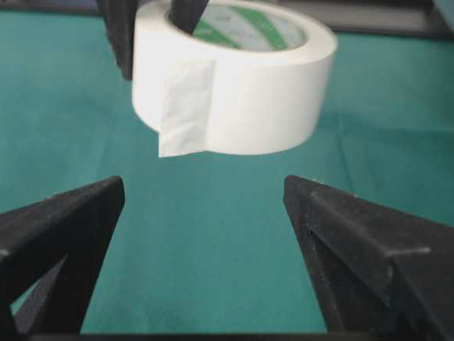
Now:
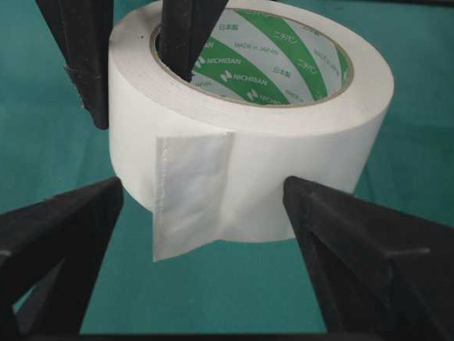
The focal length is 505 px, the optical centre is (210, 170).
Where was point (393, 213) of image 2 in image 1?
on the gripper
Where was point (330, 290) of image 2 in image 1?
on the gripper
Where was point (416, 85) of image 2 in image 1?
[387, 99]
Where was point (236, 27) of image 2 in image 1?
[229, 19]
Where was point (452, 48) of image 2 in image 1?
[420, 71]
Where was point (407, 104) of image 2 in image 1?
[380, 114]
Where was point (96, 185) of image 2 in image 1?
on the gripper
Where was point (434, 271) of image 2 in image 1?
on the gripper
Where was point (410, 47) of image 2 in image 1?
[383, 70]
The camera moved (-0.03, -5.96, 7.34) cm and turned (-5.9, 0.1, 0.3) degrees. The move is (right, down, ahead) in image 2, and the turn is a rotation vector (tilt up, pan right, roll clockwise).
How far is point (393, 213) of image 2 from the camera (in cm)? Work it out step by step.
In image 1: it moves with the camera, so can't triangulate
Depth ≈ 11.0 cm
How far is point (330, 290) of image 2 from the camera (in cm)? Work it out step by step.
In image 1: it moves with the camera, so can't triangulate
Depth ≈ 12.2 cm
